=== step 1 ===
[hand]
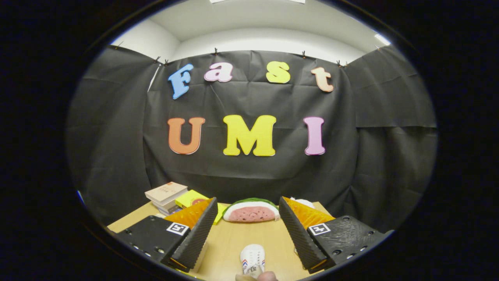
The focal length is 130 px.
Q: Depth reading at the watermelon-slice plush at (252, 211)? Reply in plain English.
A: The watermelon-slice plush at (252, 211) sits 0.542 m from the camera.
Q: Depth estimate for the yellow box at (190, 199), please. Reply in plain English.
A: The range from the camera to the yellow box at (190, 199) is 0.574 m.
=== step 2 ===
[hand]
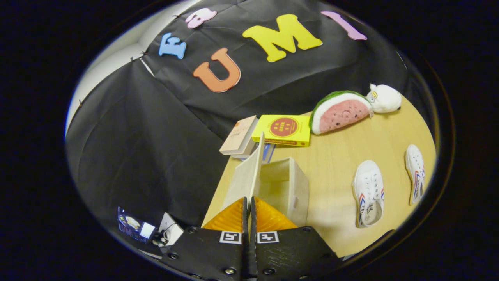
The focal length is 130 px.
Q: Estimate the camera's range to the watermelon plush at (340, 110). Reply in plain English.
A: The image puts the watermelon plush at (340, 110) at a depth of 0.396 m.
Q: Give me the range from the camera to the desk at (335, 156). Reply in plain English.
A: The depth of the desk at (335, 156) is 0.397 m.
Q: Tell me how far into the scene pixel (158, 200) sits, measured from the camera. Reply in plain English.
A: Pixel (158, 200) sits 0.708 m from the camera.
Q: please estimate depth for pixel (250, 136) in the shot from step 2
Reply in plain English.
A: Seen from the camera, pixel (250, 136) in the shot from step 2 lies at a depth of 0.648 m.
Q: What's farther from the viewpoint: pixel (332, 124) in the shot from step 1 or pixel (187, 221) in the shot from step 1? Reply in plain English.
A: When pixel (332, 124) in the shot from step 1 and pixel (187, 221) in the shot from step 1 are compared by camera distance, the farther is pixel (332, 124) in the shot from step 1.
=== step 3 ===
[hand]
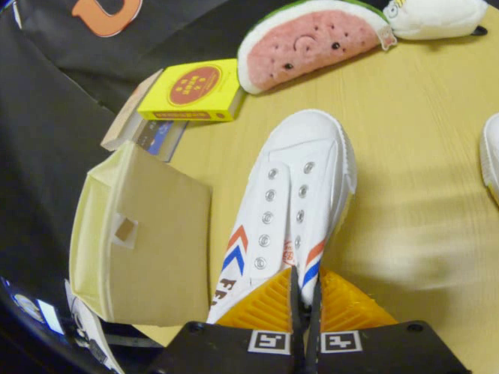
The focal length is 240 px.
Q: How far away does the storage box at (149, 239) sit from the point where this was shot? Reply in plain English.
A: From the lens, the storage box at (149, 239) is about 0.281 m away.
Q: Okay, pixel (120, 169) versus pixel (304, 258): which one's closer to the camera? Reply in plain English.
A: When pixel (120, 169) and pixel (304, 258) are compared by distance to the camera, the closer is pixel (304, 258).
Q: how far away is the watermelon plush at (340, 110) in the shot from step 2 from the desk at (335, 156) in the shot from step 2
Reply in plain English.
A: A string stretched from the desk at (335, 156) in the shot from step 2 to the watermelon plush at (340, 110) in the shot from step 2 would measure 0.207 m.
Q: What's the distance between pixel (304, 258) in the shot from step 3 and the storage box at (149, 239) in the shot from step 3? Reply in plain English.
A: The 3D distance between pixel (304, 258) in the shot from step 3 and the storage box at (149, 239) in the shot from step 3 comes to 0.223 m.
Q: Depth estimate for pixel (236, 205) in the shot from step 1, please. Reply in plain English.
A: The distance from the camera to pixel (236, 205) in the shot from step 1 is 0.550 m.
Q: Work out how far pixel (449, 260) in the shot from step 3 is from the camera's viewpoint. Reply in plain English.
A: Seen from the camera, pixel (449, 260) in the shot from step 3 lies at a depth of 0.161 m.
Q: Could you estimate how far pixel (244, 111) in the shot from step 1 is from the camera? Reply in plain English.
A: From where the picture was taken, pixel (244, 111) in the shot from step 1 is about 0.869 m away.
